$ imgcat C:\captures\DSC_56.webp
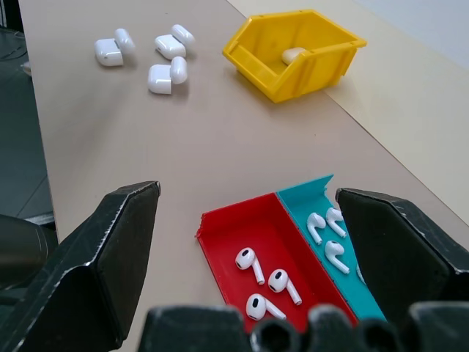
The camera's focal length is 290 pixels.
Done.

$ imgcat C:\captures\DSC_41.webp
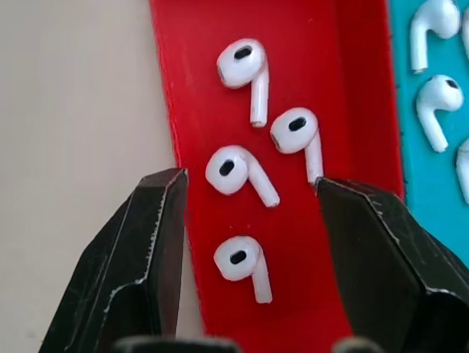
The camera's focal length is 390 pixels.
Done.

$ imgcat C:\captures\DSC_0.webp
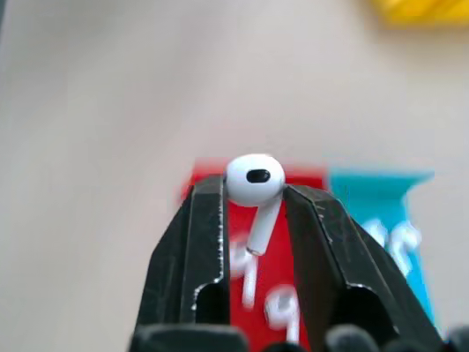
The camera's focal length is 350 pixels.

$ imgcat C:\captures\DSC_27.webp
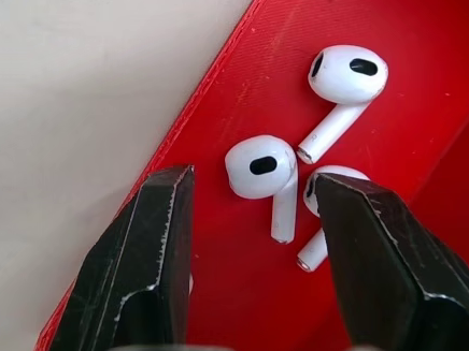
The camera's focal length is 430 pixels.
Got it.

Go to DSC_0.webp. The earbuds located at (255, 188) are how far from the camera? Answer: 0.099 metres
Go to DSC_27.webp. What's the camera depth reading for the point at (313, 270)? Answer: 0.131 metres
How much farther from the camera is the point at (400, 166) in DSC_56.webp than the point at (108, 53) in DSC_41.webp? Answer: 0.225 metres
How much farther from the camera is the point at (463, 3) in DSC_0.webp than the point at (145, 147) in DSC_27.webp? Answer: 0.167 metres
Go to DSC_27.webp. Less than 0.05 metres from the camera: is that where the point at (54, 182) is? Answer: No
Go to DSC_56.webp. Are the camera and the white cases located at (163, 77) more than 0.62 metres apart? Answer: No
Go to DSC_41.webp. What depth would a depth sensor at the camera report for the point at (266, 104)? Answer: 0.145 metres
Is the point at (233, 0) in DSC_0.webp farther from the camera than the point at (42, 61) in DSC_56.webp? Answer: No
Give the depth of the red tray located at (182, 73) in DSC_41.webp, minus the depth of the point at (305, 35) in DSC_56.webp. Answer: -0.330 metres
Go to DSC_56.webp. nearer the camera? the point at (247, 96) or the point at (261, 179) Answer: The point at (261, 179)
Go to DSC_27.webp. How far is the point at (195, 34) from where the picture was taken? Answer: 0.108 metres
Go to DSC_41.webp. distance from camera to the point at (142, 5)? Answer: 0.137 metres
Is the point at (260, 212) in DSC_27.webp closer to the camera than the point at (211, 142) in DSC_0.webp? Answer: Yes
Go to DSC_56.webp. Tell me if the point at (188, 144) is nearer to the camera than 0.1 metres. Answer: No
